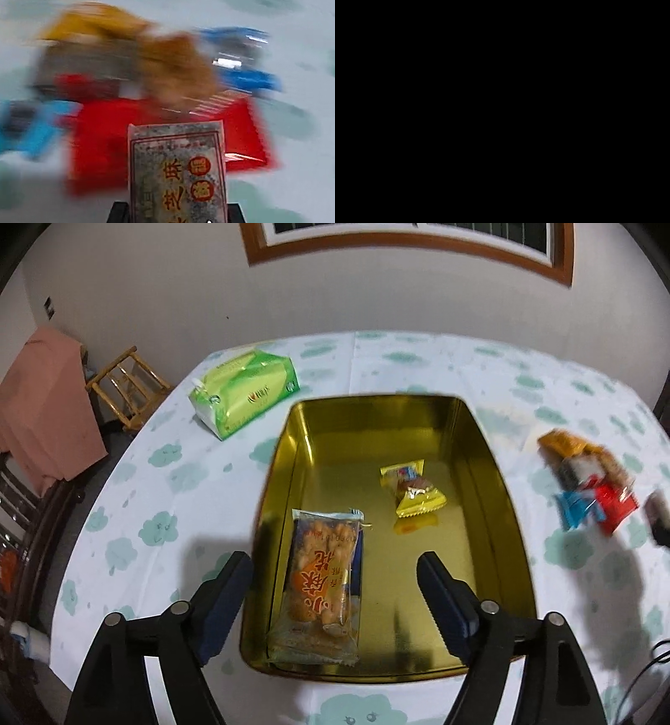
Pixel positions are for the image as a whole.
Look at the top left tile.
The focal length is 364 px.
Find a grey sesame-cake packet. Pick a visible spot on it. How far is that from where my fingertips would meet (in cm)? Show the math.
Where the fingertips would meet: pixel (177, 216), depth ≈ 12.9 cm
Grey sesame-cake packet: pixel (179, 202), depth ≈ 10.9 cm
Ahead = object depth − fingertip depth = 10.9 − 12.9 = -2.0 cm
Right of the fingertips ≈ 0.0 cm
Down from the fingertips ≈ -1.0 cm
Total distance = √(ahead² + right² + down²) = √((-2.0)² + 0.0² + (-1.0)²) = 2.2 cm
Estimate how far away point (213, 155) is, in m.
0.116
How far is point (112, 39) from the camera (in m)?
0.225
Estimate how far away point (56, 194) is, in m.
0.191
